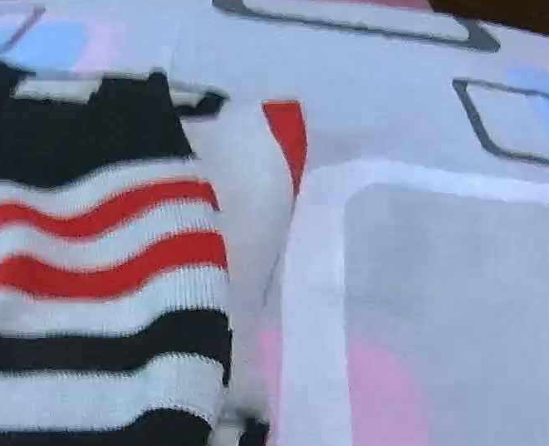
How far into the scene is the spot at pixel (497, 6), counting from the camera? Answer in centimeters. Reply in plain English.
The z-distance from the camera to the spot at pixel (497, 6) is 301.2 cm.

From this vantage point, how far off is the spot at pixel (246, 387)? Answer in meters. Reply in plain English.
The depth of the spot at pixel (246, 387) is 0.189 m.

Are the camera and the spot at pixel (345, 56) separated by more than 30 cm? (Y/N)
Y

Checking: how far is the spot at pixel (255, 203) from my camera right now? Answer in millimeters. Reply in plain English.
The depth of the spot at pixel (255, 203) is 264 mm.

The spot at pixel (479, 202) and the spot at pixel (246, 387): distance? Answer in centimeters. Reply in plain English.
A string stretched from the spot at pixel (479, 202) to the spot at pixel (246, 387) would measure 17.9 cm.

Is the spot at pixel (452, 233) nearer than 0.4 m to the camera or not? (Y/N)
Y

